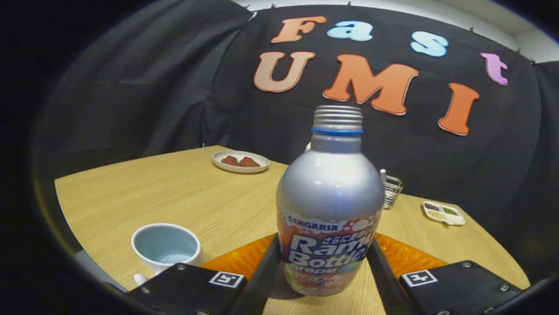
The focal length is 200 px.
Q: camera to the table at pixel 178,189 distance pls
Tell me briefly.
A: 0.440 meters from the camera.
Q: Estimate the camera's range to the orange coaster at pixel 411,256. Tell me briefly.
A: Somewhere near 0.086 meters.
Q: Report the point-to-point distance between the spot at 475,207 and the bottle at pixel 330,207. Answer in a sentence.
A: I get 0.912 meters.
Q: How far does the spot at 177,45 lie from the point of view of this shot? Answer in a sentence.
A: I'd say 0.806 meters.
Q: The bottle at pixel 330,207 — depth? Tell me briefly.
A: Somewhere near 0.093 meters.
Q: What's the length of the vector from the spot at 177,45 to the table at pixel 178,189? Tell me briefly.
A: Approximately 0.948 meters.
